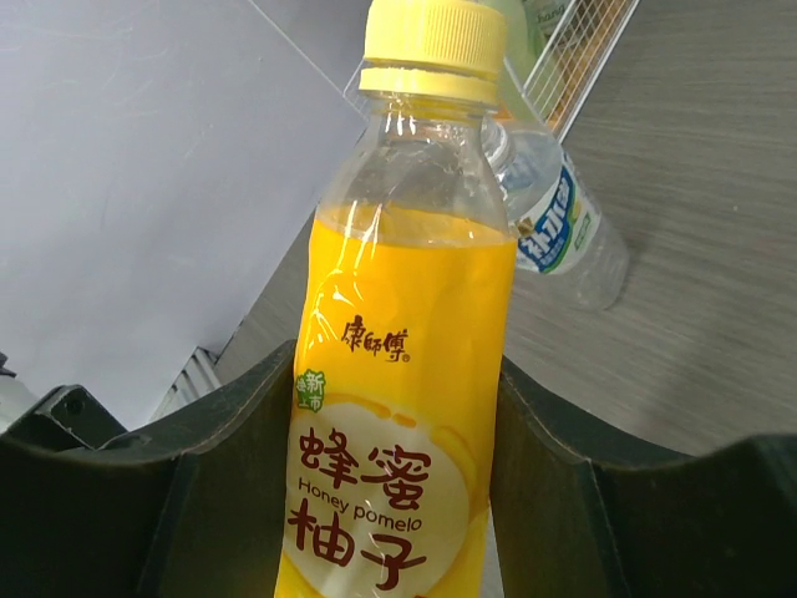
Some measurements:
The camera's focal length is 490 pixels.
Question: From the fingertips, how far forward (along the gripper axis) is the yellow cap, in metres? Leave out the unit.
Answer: 0.025

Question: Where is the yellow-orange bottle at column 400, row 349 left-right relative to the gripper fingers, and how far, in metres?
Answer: right 0.003

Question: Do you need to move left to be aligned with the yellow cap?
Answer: No

